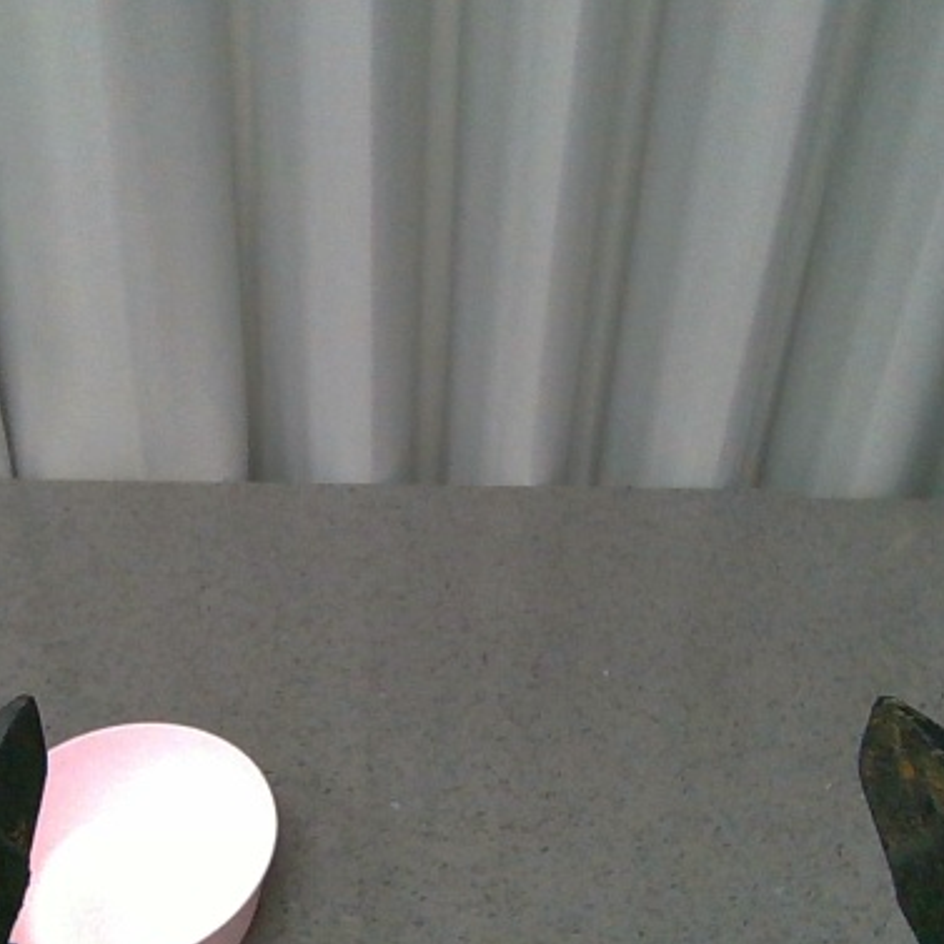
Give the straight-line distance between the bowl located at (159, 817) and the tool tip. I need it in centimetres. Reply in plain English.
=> Distance from the fingertips to the bowl located at (159, 817): 39.0 centimeters.
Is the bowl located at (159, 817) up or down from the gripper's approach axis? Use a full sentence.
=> It's down in the gripper's frame.
